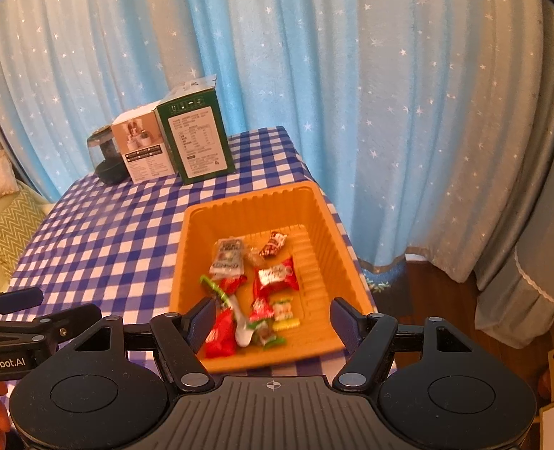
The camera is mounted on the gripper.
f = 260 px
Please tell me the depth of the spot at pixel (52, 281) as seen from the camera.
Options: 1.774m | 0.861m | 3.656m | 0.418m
0.418m
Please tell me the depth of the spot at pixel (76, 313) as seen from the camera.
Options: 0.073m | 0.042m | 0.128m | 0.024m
0.128m
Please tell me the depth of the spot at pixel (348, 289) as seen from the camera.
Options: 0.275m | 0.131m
0.275m
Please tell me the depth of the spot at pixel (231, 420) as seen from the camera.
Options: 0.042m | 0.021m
0.042m
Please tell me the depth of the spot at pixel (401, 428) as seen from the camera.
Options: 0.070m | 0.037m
0.037m
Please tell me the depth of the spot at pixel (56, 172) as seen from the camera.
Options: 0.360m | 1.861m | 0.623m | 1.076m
1.076m
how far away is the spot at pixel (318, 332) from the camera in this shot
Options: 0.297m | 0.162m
0.297m
